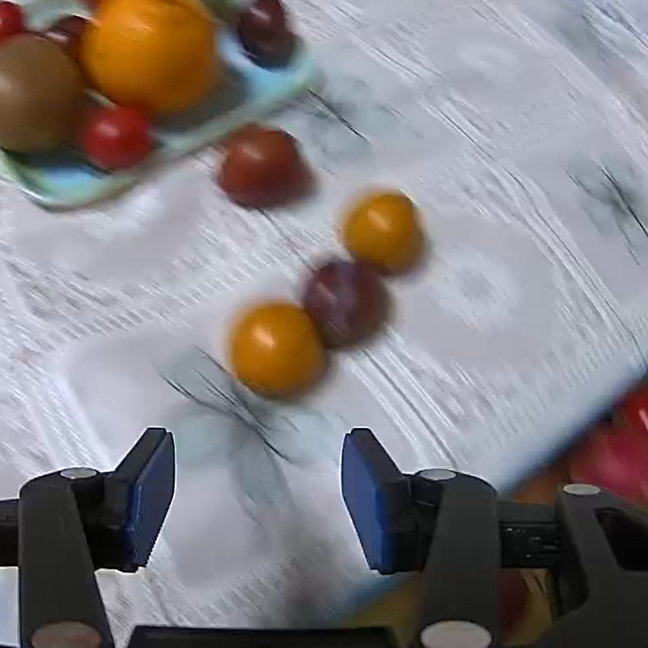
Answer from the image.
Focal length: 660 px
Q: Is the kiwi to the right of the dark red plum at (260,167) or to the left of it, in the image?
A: left
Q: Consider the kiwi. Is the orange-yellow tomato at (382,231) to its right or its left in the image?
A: right
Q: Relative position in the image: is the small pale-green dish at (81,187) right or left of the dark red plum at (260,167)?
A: left
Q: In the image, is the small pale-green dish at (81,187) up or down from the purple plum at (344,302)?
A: up
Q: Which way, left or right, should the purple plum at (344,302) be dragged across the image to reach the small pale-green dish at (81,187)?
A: left
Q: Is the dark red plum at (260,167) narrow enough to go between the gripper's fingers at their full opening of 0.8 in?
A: no
